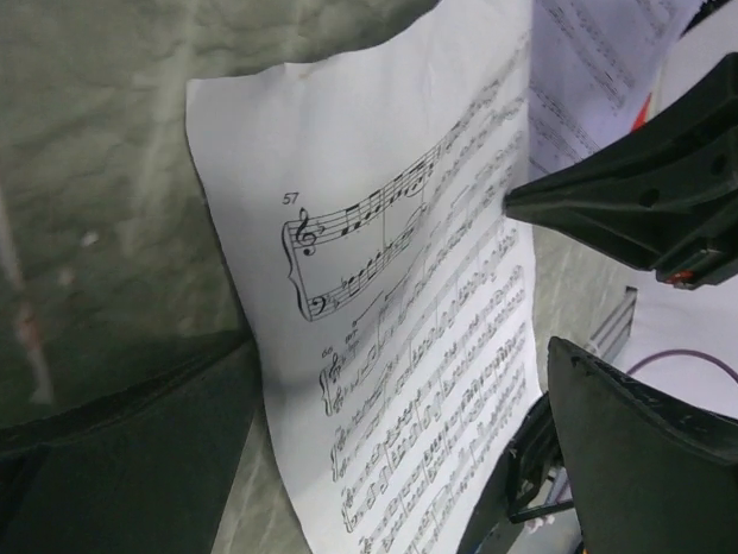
Which way must you shift to be aligned with the page located at x=360, y=146: left or right?
left
How much reach is still needed along the approach axis to get level with the page located at x=360, y=146 (cm)?
approximately 6.4 cm
